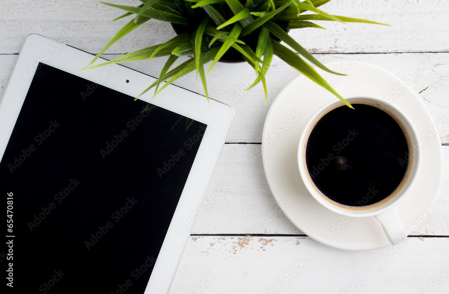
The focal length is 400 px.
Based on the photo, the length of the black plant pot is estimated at 80 mm.
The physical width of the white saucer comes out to 157 mm.
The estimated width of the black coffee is 81 mm.
